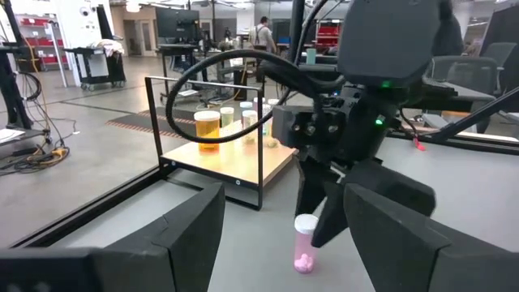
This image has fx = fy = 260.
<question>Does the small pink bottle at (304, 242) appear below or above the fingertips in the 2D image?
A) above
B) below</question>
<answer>B)</answer>
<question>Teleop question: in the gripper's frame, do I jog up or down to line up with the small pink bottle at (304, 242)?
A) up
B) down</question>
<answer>B)</answer>
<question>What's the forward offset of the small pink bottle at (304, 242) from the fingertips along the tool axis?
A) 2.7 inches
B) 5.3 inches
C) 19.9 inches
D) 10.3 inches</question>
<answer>B)</answer>
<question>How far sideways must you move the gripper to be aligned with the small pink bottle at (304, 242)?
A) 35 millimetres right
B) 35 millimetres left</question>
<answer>A)</answer>
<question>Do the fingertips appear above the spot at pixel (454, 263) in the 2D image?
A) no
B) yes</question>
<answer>B)</answer>
